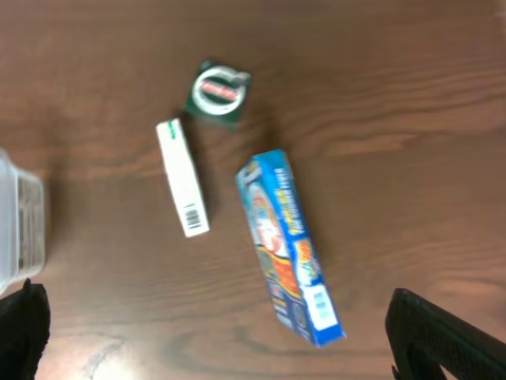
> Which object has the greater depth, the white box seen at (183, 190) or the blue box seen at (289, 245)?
The white box is the farther one.
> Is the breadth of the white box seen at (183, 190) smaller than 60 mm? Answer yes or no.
Yes
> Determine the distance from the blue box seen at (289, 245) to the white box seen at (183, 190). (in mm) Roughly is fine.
Looks like 120 mm.
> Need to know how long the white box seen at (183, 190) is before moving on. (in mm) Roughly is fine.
121 mm end to end.
